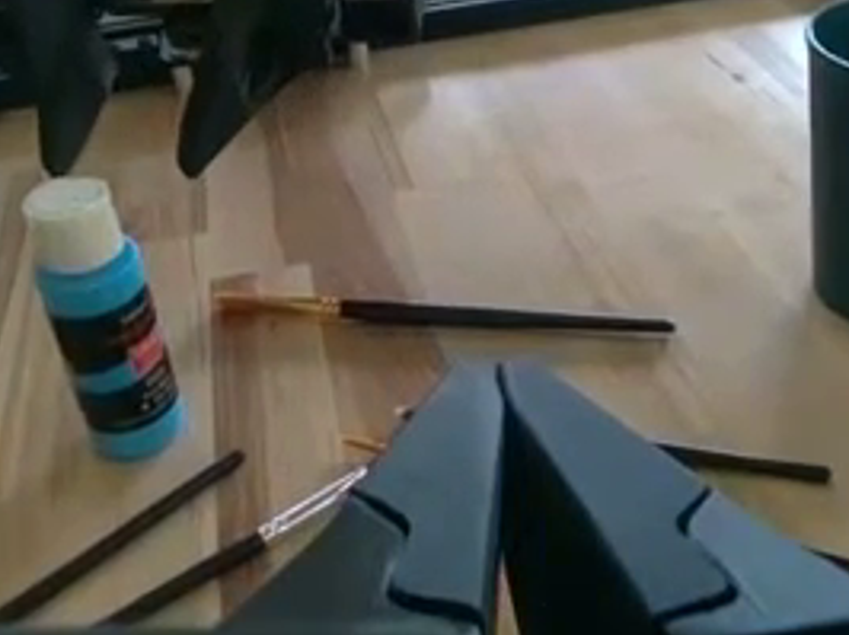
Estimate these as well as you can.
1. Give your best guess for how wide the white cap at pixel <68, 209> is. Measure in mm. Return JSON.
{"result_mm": 27}
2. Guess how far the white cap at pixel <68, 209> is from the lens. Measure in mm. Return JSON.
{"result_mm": 314}
